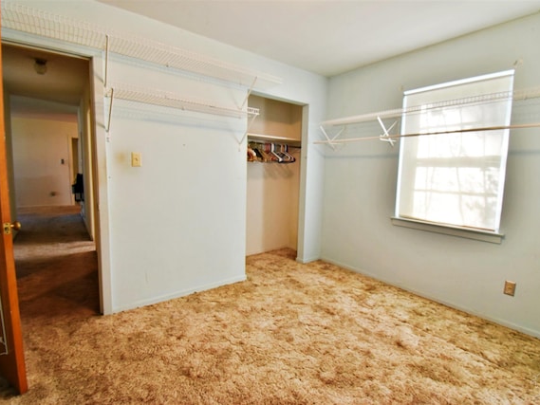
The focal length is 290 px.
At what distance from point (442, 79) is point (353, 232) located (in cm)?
178

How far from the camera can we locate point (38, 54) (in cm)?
266

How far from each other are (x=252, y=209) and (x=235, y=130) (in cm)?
129

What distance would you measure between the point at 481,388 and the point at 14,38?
3.49 metres

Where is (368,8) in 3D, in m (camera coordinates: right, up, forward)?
(0.71, 1.40, 2.03)

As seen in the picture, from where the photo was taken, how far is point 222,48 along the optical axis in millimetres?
2732

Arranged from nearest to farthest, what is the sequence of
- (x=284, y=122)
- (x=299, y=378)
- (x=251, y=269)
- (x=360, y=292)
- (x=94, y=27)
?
1. (x=299, y=378)
2. (x=94, y=27)
3. (x=360, y=292)
4. (x=251, y=269)
5. (x=284, y=122)

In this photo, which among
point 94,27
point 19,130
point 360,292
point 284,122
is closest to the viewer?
point 94,27

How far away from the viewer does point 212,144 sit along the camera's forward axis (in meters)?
2.76

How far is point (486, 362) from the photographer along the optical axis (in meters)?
1.78

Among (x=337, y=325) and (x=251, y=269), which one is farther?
(x=251, y=269)

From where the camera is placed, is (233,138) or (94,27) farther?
(233,138)

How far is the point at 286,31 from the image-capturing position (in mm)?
2437

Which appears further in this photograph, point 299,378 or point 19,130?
point 19,130

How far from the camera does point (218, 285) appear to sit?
292 cm

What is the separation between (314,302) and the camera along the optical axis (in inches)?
102

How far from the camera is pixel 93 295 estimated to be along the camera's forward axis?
2.67m

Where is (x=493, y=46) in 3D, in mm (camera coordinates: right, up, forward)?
(1768, 1235, 2201)

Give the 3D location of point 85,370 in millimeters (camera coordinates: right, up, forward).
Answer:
(-1057, -966, 1693)

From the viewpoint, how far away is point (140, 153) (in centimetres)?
239

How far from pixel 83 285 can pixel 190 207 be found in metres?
1.37

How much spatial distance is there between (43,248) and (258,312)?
11.6 feet

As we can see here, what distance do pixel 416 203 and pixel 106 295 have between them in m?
2.87
